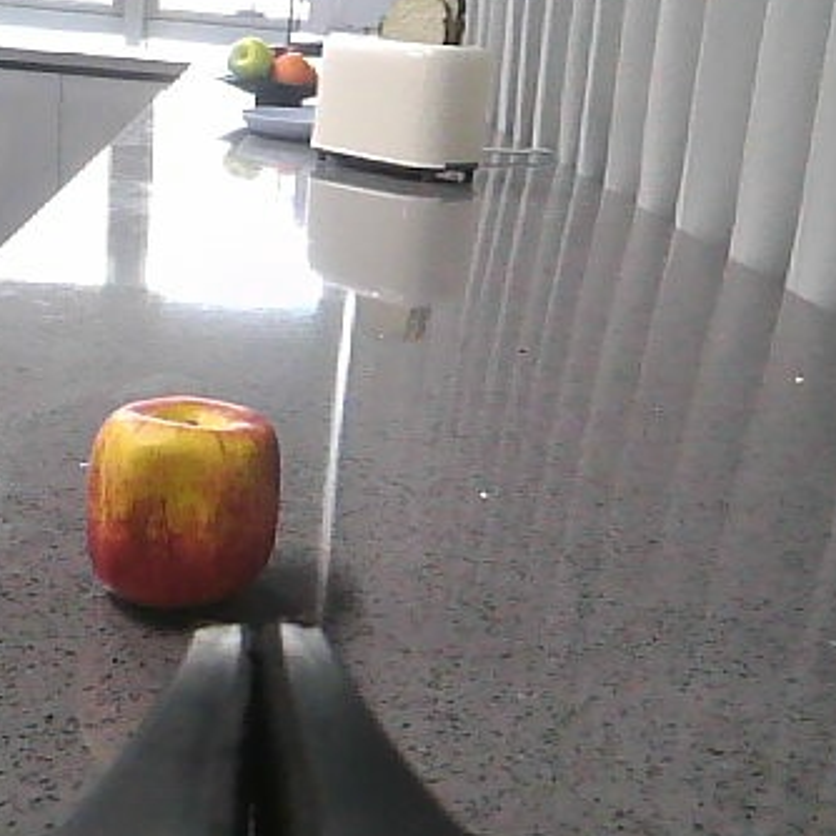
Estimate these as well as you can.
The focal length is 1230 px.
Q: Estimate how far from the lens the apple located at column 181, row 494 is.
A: Around 40.5 cm.
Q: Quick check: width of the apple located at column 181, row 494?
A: Around 6.4 cm, I'd say.
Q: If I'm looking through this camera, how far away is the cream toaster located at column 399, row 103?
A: The camera is 159.7 cm from the cream toaster located at column 399, row 103.
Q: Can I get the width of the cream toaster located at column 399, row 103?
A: 15.3 cm, roughly.
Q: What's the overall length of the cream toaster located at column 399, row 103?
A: 23.2 cm, roughly.
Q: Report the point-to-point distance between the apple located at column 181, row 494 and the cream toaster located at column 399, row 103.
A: Roughly 127.9 cm.
